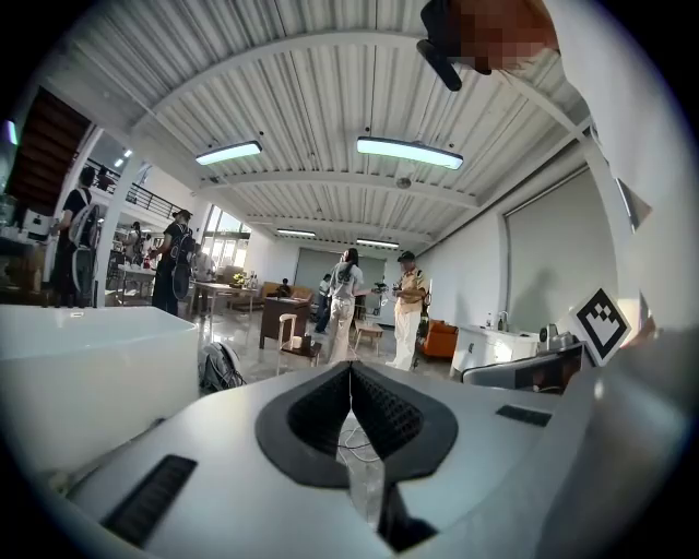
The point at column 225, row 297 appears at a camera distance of 13.6 ft.
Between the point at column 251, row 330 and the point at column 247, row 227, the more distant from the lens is the point at column 247, row 227.
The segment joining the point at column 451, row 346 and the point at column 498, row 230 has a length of 7.0 ft.
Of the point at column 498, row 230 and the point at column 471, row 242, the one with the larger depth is the point at column 471, row 242.
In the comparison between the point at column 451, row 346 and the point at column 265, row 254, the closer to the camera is the point at column 451, row 346.
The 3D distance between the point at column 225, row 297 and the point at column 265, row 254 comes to 5.7 ft.
